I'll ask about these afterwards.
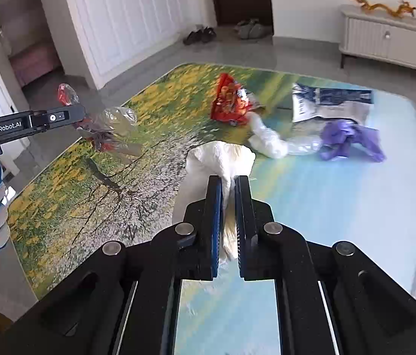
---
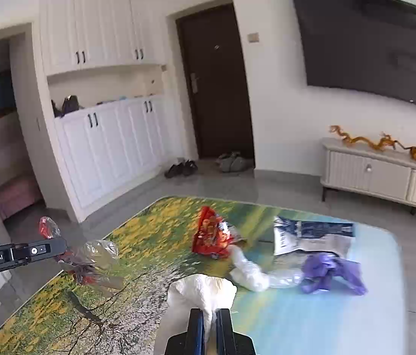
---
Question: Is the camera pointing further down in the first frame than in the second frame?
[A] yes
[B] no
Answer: [A] yes

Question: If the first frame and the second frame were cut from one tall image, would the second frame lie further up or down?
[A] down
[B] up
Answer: [B] up

